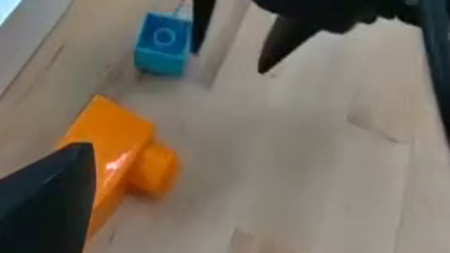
From the lens, the small blue block is about fourteen inches away.
